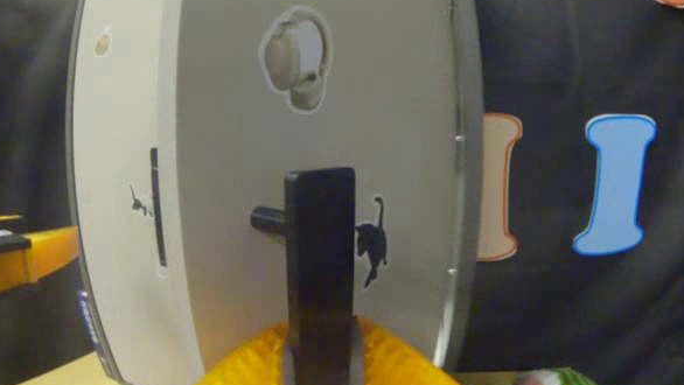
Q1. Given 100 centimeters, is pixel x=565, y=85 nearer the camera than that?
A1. Yes.

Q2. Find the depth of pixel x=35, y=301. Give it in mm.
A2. ~563 millimeters.

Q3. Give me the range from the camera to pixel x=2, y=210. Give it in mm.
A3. ~515 millimeters.

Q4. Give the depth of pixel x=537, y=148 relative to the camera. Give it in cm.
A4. ~53.2 centimeters.

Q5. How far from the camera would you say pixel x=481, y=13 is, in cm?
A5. ~52.2 centimeters.

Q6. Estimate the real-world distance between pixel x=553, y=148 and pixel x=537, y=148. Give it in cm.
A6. ~2.7 centimeters.

